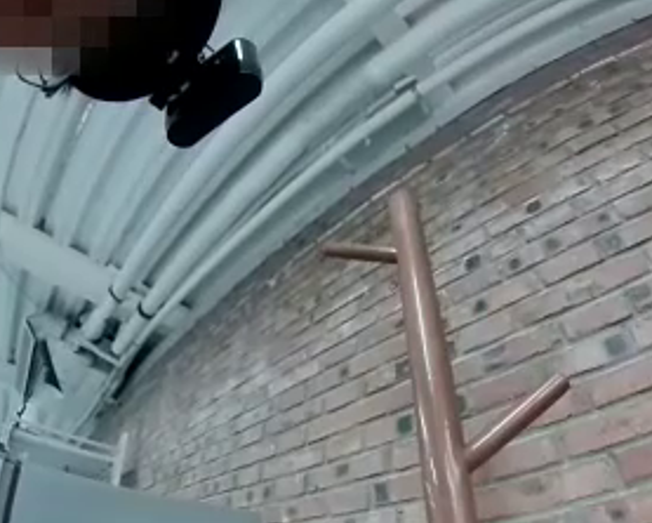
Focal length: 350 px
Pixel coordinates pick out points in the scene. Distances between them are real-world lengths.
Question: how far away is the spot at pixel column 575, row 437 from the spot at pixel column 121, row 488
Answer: 72.8 centimetres

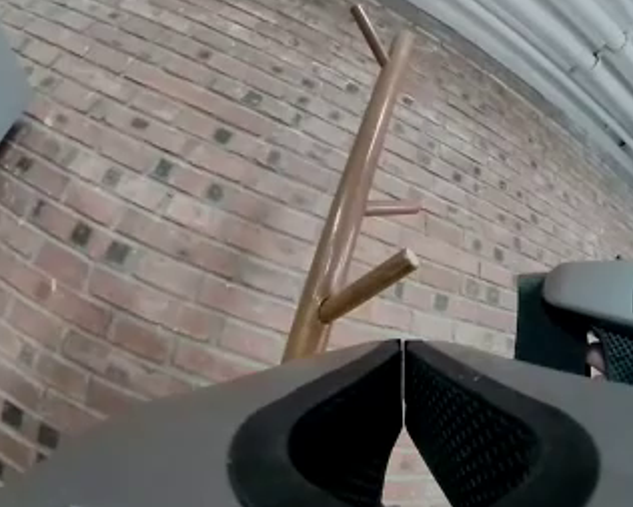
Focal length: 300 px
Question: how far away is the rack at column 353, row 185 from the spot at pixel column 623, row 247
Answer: 152.4 centimetres

